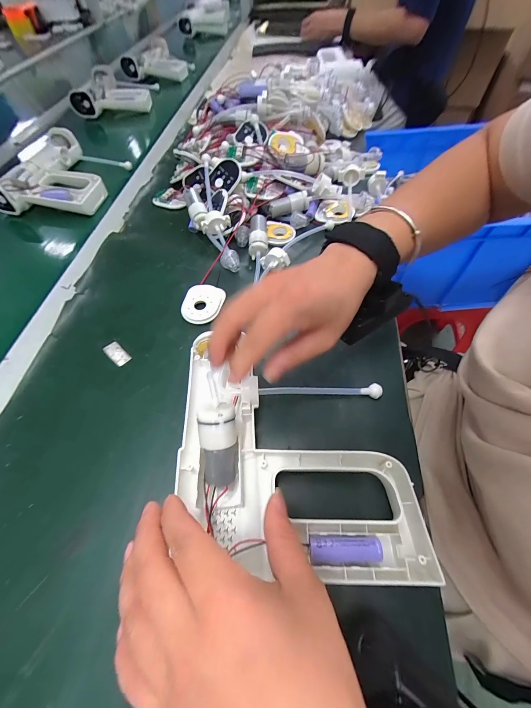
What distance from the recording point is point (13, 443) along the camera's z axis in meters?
0.27

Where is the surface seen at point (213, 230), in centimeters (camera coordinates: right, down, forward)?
(-7.4, -17.6, 40.0)

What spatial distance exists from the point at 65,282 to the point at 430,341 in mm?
1325

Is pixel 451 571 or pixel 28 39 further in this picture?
pixel 28 39

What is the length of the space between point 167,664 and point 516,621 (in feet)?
1.01

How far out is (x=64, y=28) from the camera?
117.1cm

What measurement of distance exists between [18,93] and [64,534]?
1973mm

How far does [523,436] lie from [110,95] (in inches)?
39.53

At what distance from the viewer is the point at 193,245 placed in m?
0.42

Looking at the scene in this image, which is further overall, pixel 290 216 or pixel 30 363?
pixel 290 216

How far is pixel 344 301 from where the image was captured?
0.632 feet

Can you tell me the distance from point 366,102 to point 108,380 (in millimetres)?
773

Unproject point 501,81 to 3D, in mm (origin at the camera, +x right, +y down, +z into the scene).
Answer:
(1255, -1452, 1495)

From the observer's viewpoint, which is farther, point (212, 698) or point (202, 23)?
point (202, 23)

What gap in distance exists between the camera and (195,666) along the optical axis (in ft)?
0.35

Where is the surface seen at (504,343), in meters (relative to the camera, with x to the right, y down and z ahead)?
(0.148, -0.006, 0.173)

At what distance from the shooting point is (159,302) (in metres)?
0.35

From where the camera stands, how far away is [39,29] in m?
1.17

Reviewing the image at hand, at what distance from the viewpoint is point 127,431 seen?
0.903 feet

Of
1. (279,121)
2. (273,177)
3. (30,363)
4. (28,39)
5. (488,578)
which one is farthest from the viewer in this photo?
(28,39)

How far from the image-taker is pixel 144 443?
0.27m

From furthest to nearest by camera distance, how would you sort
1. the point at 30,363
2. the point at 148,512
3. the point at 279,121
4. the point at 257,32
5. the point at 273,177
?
1. the point at 257,32
2. the point at 279,121
3. the point at 273,177
4. the point at 30,363
5. the point at 148,512

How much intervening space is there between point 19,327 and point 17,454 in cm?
53.4
